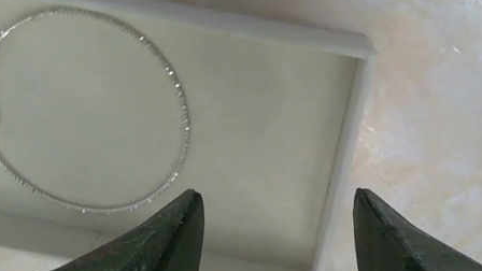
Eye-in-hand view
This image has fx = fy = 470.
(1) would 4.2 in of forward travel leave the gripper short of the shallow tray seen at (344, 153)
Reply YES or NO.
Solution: NO
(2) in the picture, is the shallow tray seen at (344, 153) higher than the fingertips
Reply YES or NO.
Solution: YES
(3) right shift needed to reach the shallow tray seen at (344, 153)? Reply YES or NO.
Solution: YES
